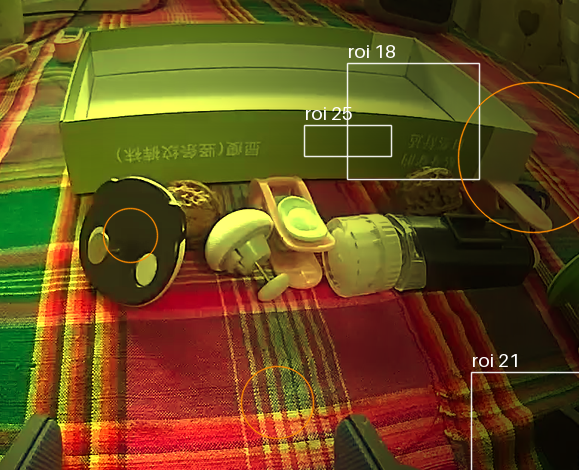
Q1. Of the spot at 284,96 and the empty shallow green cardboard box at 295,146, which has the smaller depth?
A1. empty shallow green cardboard box at 295,146

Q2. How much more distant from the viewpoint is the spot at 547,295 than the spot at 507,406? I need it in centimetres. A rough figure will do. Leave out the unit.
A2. 5

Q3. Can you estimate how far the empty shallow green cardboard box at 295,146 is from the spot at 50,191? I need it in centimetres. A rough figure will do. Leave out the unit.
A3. 12

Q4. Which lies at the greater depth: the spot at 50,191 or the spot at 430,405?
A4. spot at 50,191

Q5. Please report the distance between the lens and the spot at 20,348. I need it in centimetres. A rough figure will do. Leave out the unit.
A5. 13

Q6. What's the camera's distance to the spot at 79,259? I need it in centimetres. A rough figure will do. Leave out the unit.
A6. 15

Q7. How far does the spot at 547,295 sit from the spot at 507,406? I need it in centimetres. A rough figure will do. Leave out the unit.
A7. 7

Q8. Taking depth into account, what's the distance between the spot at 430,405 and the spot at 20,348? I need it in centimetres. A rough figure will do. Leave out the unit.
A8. 14

